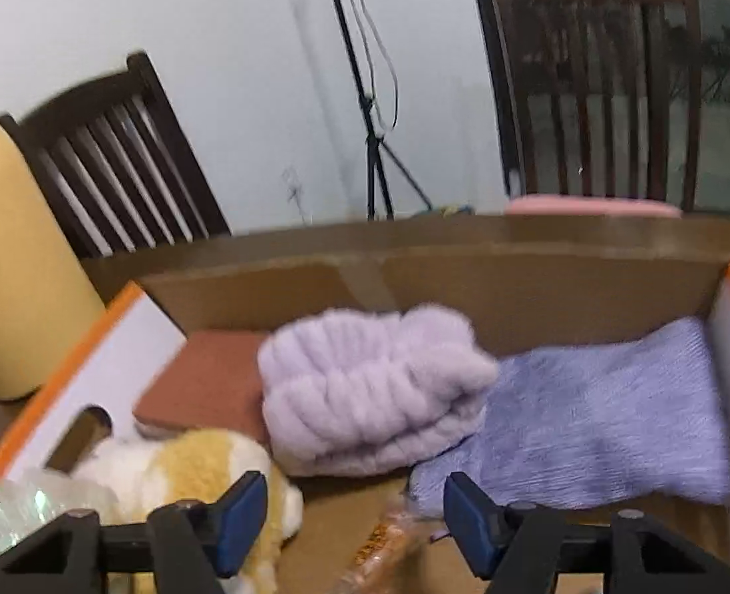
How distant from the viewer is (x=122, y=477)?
0.591 ft

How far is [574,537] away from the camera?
8.0 cm

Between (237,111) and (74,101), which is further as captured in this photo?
(237,111)

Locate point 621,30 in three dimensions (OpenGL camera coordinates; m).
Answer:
(0.576, 0.630, -0.899)

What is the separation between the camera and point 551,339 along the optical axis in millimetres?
231

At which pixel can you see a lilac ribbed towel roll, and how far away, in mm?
(376, 391), 194 mm

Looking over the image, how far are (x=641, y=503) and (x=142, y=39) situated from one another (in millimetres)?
1144

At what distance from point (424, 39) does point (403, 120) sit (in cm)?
30.8

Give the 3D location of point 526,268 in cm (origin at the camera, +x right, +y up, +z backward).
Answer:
(7.7, 1.5, -22.9)

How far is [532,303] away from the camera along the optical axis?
23.2 cm

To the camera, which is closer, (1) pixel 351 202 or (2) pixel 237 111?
(2) pixel 237 111

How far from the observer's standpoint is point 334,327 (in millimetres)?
211

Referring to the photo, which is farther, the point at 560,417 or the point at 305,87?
the point at 305,87

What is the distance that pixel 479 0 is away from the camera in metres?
1.390

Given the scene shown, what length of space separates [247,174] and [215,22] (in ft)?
1.459

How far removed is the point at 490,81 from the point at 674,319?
1572mm

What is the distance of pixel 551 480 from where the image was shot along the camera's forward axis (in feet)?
0.568

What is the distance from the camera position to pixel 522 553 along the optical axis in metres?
0.072
